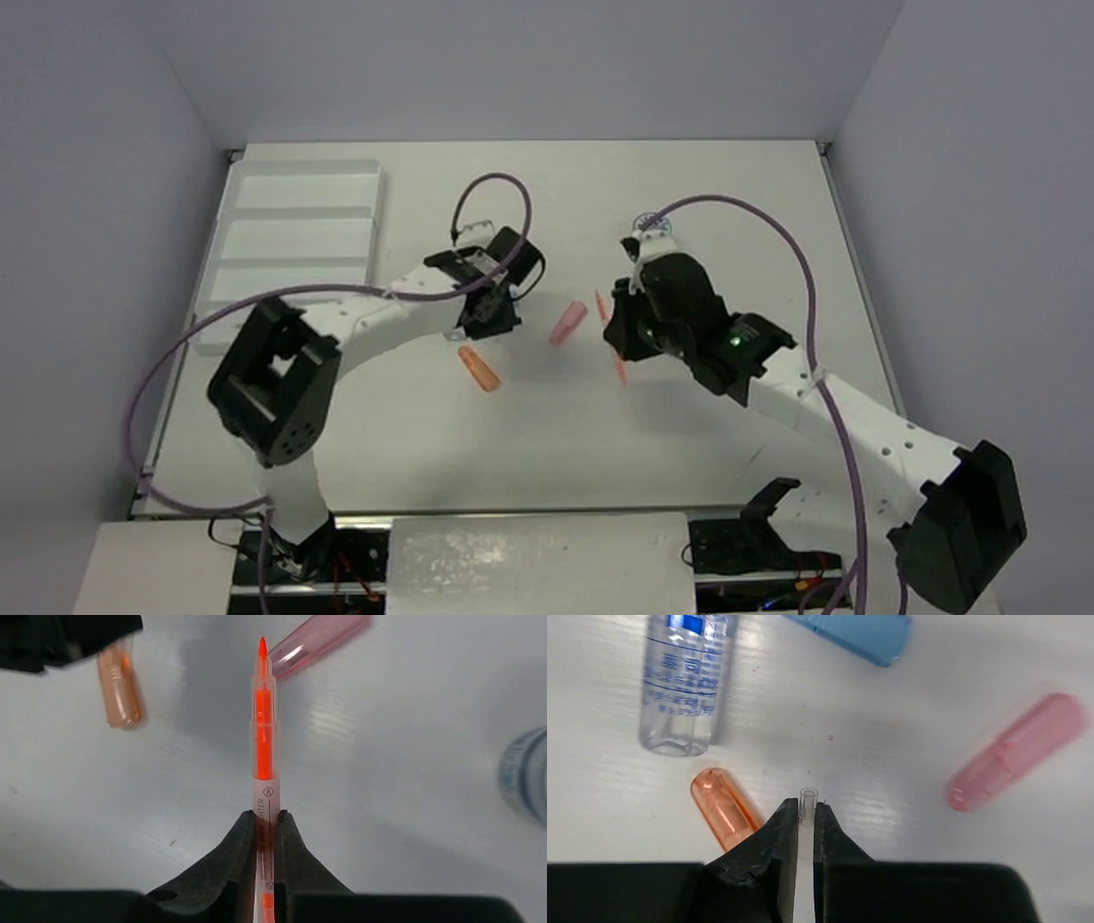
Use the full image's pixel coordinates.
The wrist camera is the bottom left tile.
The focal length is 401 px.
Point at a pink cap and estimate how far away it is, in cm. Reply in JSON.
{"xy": [317, 633], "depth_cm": 27.3}
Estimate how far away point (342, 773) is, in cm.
28.3
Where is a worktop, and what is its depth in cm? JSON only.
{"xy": [427, 865], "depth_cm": 27.1}
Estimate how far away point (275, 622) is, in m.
0.292
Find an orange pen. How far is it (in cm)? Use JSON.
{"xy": [263, 723], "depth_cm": 12.8}
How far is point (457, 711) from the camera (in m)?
0.263
